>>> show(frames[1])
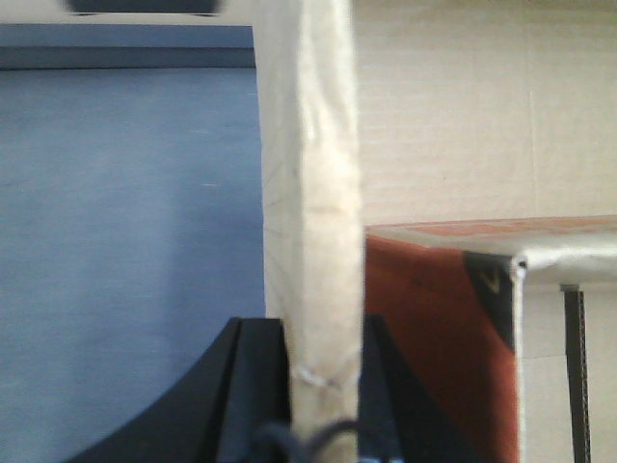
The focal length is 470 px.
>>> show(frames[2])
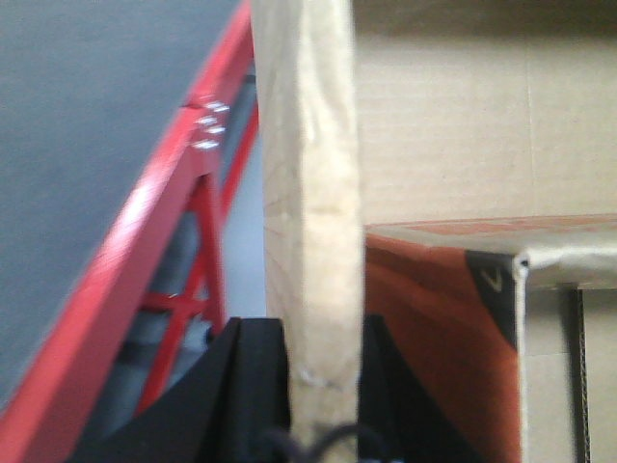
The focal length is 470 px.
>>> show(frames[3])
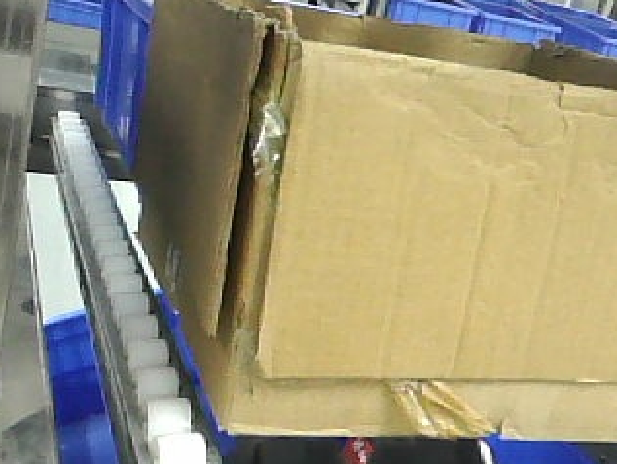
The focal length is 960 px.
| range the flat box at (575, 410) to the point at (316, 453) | 0.439 metres |
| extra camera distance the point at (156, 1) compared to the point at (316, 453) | 0.577 metres |
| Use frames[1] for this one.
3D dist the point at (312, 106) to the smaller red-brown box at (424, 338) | 0.084 metres |
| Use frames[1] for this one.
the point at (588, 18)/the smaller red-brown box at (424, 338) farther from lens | The point at (588, 18) |
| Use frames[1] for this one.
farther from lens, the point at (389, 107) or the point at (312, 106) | The point at (389, 107) |
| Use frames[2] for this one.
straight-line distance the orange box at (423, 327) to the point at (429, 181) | 0.136 metres |
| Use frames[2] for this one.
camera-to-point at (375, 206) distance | 0.288 metres |
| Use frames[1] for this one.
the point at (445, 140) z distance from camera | 0.273 metres |
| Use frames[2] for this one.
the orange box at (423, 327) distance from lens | 0.146 metres |
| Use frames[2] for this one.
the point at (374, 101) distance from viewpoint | 0.287 metres |
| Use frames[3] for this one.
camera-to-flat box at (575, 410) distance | 0.509 metres |
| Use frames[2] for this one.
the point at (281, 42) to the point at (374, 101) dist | 0.182 metres |
